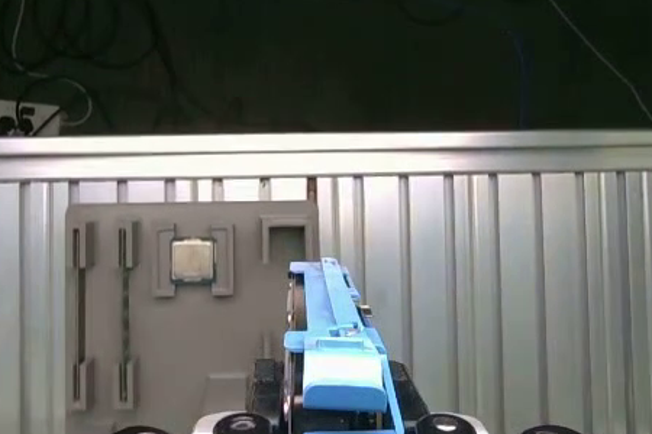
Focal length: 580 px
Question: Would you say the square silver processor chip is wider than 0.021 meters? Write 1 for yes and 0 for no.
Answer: 1

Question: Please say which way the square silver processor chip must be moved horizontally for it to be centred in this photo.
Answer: right

